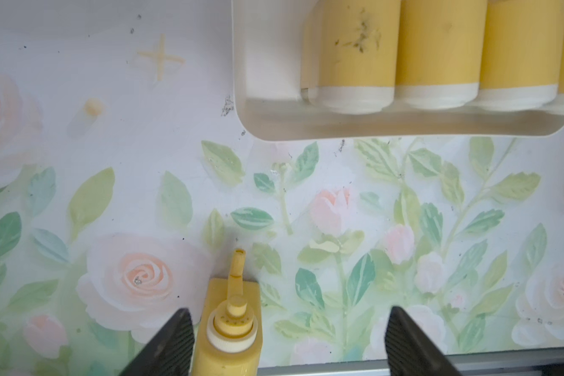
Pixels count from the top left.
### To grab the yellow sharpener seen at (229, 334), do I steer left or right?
I'd say left.

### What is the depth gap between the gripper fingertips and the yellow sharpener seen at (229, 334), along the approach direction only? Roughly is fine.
0.06m or so.

